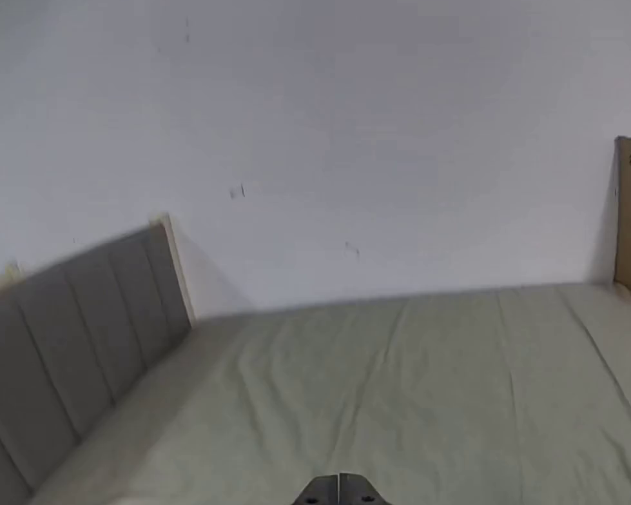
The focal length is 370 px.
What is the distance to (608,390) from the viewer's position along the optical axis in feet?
1.608

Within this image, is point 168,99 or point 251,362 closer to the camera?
point 251,362

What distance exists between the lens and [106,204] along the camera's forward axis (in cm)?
123.0

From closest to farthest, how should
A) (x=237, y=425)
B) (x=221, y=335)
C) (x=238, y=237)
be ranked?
1. (x=237, y=425)
2. (x=221, y=335)
3. (x=238, y=237)

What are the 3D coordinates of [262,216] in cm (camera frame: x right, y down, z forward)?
(-17.0, -11.8, 117.0)

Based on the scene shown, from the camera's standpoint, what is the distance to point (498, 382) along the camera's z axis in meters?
0.598

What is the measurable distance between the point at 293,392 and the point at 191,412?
0.706ft

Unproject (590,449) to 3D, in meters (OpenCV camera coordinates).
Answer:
(0.404, 0.267, 0.378)

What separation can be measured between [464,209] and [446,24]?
587 millimetres

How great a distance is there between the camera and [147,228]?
105.5 centimetres

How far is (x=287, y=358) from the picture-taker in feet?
2.758

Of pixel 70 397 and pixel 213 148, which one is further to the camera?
pixel 213 148

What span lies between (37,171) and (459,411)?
1680 millimetres

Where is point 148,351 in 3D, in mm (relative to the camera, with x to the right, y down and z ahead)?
(-474, 261, 939)

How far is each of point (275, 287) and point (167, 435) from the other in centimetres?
67.0

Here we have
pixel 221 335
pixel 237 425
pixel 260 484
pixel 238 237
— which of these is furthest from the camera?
pixel 238 237

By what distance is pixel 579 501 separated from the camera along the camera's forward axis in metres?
0.301

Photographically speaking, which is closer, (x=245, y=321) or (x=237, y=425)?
(x=237, y=425)

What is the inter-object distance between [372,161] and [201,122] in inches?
21.90

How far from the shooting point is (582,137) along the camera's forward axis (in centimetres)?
95.8

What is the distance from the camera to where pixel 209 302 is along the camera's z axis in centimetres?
126.0

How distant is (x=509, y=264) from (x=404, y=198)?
1.337 ft

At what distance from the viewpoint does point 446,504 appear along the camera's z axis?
36.3 cm
